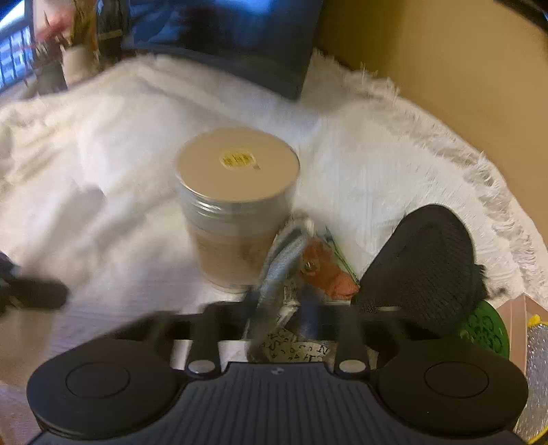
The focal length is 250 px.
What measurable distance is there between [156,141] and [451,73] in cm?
33.7

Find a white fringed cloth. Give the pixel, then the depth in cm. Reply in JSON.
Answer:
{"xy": [377, 144], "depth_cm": 23.8}

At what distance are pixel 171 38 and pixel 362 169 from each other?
40.4 centimetres

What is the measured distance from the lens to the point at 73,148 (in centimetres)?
24.6

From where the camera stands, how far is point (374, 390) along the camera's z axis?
4.7 centimetres

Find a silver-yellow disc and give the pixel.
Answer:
(538, 377)

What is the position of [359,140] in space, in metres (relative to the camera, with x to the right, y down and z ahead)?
(0.084, -0.095, 0.244)

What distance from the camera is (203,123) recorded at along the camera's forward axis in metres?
0.264

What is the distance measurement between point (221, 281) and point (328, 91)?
0.234 meters

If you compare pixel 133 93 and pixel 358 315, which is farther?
pixel 133 93

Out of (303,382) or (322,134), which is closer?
(303,382)

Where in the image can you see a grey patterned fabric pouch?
[284,260]

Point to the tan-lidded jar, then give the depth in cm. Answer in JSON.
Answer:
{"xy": [236, 205], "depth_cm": 11.7}

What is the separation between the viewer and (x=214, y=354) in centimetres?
6.0

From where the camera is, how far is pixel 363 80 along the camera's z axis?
242mm

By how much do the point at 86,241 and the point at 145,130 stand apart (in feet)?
0.493

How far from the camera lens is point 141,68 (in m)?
0.352

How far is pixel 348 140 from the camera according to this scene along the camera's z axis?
0.809 ft

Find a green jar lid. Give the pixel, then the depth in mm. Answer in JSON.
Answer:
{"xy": [486, 329], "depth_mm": 101}

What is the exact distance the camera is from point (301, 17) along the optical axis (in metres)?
0.181

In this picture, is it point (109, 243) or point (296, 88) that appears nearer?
point (109, 243)

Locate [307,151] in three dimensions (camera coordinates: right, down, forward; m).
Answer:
(0.030, -0.085, 0.256)
